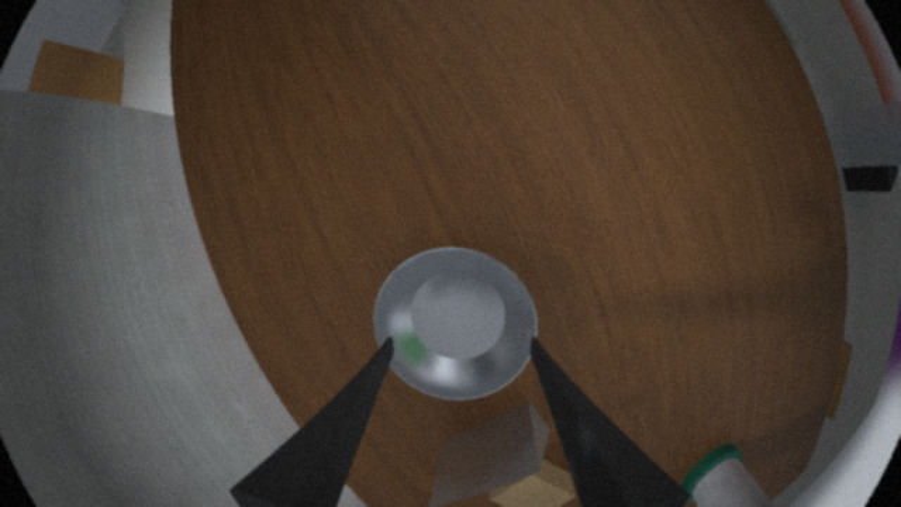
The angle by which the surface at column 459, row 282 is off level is 0 deg.
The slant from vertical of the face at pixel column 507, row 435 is 0 deg.
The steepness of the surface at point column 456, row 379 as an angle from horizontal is 52 deg.
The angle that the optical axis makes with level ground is 79 deg.
